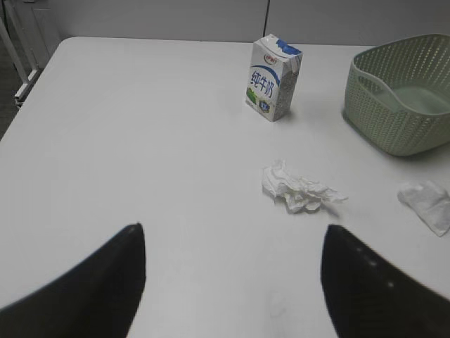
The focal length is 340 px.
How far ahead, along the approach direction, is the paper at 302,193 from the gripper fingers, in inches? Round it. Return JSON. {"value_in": 10}
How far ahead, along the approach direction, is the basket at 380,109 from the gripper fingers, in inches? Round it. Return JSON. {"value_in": 13}
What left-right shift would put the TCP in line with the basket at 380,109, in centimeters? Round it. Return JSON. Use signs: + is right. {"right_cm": 19}
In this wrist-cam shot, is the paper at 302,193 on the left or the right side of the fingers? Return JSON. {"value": "right"}
